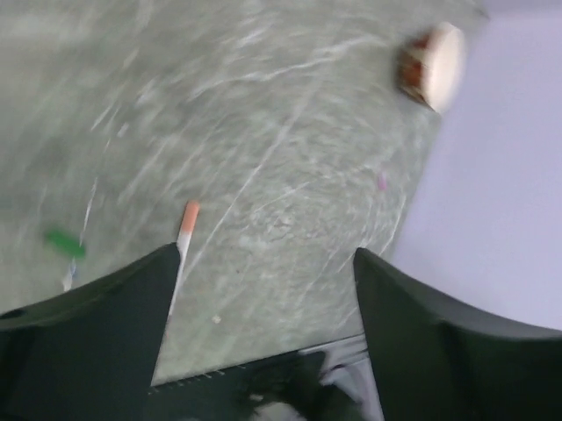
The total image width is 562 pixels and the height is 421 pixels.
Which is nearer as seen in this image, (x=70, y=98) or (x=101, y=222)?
(x=70, y=98)

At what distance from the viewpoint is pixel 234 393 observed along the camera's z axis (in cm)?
47.3

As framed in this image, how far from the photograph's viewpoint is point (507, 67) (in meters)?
0.663

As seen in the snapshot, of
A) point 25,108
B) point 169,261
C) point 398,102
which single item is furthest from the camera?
point 398,102

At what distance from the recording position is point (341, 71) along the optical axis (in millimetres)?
439

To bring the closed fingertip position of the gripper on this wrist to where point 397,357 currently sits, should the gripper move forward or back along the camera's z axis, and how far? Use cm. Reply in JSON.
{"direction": "back", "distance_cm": 5.8}

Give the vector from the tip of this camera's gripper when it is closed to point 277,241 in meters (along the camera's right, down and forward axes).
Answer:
(0.002, 0.020, 0.301)

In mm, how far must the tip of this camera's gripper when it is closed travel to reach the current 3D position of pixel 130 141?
195

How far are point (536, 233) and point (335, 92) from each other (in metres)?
0.452

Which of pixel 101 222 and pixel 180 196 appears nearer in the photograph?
pixel 101 222

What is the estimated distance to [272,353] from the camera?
0.519 m

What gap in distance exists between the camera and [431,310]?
80mm

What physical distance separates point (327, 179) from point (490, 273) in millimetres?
393

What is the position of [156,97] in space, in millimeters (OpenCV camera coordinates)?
(-104, -97, 288)

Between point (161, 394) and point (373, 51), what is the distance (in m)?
0.511

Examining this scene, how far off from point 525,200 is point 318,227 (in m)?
0.406

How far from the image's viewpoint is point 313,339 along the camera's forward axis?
1.942 ft

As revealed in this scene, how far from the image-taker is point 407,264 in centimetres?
74.5

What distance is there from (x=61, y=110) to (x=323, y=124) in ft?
0.972

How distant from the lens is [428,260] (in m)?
0.716

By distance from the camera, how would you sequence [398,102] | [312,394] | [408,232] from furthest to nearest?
[408,232] > [398,102] > [312,394]

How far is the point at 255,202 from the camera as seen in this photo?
0.403 meters

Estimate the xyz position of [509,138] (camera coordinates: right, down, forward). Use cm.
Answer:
(43.6, -14.2, 64.4)

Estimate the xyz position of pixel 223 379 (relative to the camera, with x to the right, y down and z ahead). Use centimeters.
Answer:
(-7.4, 22.0, 45.1)

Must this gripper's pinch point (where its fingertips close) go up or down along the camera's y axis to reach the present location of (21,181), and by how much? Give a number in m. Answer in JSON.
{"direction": "up", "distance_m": 0.040}

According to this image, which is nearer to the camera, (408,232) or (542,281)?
(542,281)

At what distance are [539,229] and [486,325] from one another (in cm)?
67.2
